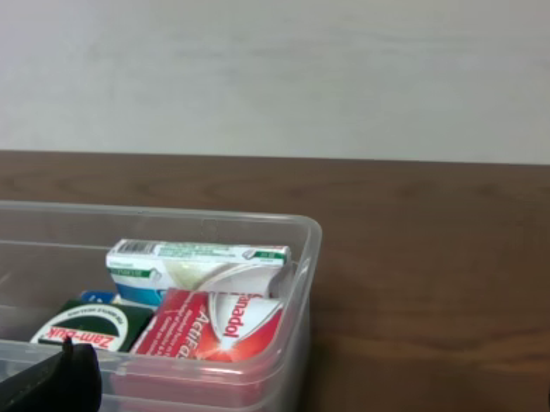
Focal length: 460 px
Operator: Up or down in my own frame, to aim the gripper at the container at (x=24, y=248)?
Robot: Down
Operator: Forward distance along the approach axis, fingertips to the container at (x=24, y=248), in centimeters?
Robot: 22.6 cm
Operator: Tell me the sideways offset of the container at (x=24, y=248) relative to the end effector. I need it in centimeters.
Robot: Left 22.7 cm
